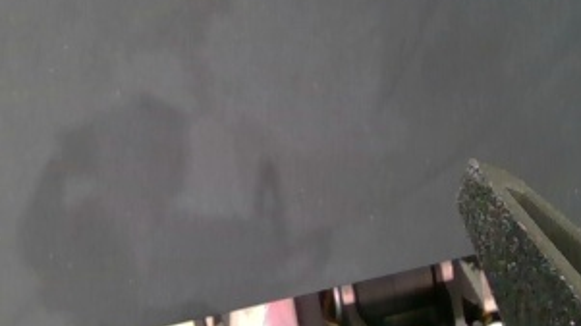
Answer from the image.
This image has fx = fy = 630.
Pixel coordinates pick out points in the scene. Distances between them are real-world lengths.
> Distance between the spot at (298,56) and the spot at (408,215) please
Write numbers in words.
Ten centimetres.
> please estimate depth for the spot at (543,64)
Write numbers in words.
Thirty-five centimetres.
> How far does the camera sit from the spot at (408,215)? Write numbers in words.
Thirty-four centimetres.
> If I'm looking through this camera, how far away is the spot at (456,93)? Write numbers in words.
Thirty-four centimetres.
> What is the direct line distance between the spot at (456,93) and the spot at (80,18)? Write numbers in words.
Nineteen centimetres.
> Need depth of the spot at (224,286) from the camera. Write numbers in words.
Thirty-two centimetres.
